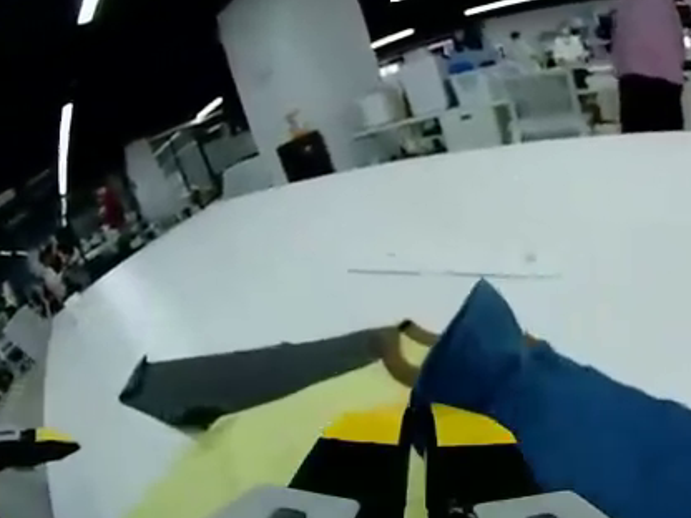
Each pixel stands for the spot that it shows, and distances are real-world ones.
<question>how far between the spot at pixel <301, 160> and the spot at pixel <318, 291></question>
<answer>243.9 cm</answer>
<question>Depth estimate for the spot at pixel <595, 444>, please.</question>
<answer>15.2 cm</answer>
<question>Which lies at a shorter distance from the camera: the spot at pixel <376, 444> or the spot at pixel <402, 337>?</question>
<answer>the spot at pixel <376, 444></answer>
